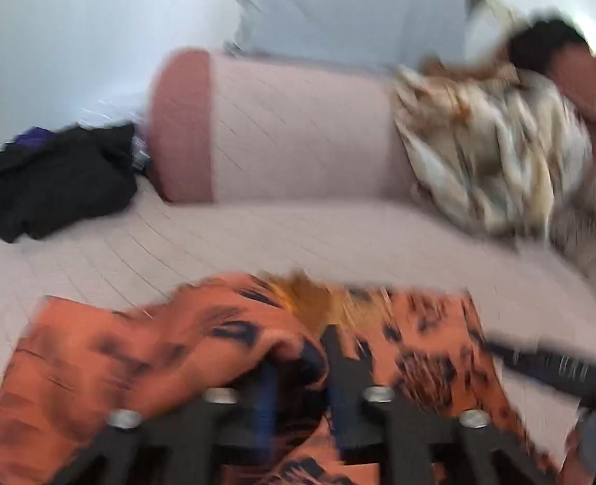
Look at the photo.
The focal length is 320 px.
**Which has the larger distance to the camera, point [286, 291] or the pink bolster at pixel [284, 130]?**
pink bolster at pixel [284, 130]

**What is the distance between the pink bolster at pixel [284, 130] and the bed at pixel [346, 228], measured point to point? Report lengths in inches.**
6.9

**How far from the floral blanket at pixel [491, 151] is the grey pillow at pixel [346, 1]? Report lengths in inches.**
15.7

**Could you estimate how far the floral blanket at pixel [491, 151] is from the camera? Report lengths in inches.**
17.6

**What's the camera-distance offset of point [279, 42] beyond point [269, 410]? Report lengths in inches.**
17.1

**Depth to the grey pillow at pixel [346, 1], please. Report lengths in inches.**
19.3

